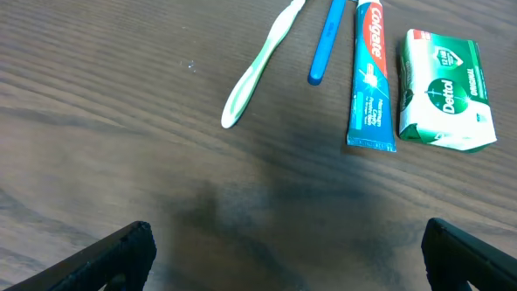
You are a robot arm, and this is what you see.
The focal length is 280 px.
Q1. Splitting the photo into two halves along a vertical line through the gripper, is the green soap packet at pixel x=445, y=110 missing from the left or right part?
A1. Left

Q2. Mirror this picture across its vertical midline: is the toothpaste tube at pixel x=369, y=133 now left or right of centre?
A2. Left

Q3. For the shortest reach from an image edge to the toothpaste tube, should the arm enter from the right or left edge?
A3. Right

